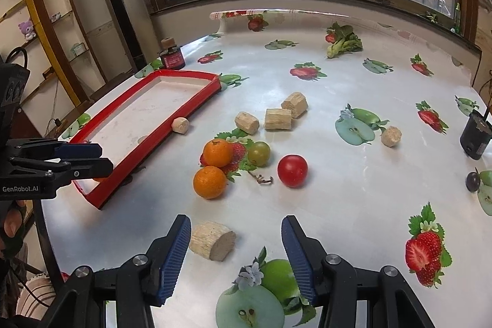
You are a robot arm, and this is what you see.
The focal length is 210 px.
Question: closer one? the tray / the tomato at [292, 168]
Answer: tomato

Question: Judging by the image, how wide do you think the orange at [209, 181] is? Give it in centimeters. No need to be exact. Leave out the unit.
Answer: 3

Question: I'd like to know the width of the tomato at [292, 168]. Give it in centimeters. No need to be exact. Leave out the unit.
Answer: 3

Question: From the tray at [134, 124], how far is the orange at [209, 181]? Give it in centimeters. No need to be exact. Leave out the unit.
Answer: 24

